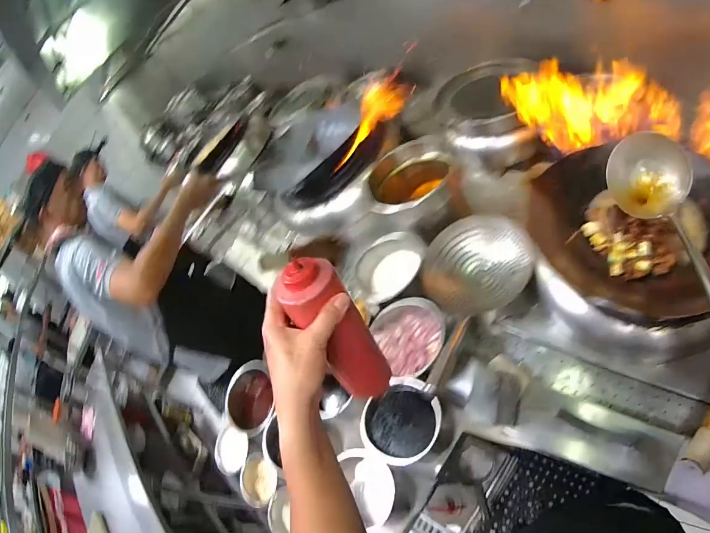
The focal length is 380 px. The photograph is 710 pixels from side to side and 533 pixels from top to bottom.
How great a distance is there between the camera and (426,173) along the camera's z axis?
95.7cm

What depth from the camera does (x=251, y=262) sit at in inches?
48.35

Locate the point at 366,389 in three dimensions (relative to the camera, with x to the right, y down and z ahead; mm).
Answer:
(11, 172, 510)

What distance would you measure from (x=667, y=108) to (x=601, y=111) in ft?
0.533

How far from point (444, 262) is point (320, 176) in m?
0.607

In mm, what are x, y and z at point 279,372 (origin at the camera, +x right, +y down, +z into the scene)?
(-83, 108, 380)

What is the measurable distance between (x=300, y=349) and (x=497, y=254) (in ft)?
1.876

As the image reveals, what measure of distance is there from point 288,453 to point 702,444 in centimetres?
56.6

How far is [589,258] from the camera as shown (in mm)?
609

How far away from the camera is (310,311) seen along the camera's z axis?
0.393 metres

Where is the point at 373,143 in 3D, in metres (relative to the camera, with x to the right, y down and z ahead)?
(0.048, -0.398, 1.178)

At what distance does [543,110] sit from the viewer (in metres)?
0.688

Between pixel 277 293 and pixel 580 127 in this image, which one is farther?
pixel 580 127

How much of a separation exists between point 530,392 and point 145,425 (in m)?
2.008

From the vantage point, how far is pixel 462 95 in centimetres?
104.9

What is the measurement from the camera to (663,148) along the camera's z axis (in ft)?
1.446

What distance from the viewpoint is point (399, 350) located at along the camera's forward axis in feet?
2.439

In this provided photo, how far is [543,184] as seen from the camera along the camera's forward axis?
0.677m

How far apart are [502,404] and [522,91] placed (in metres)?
0.670
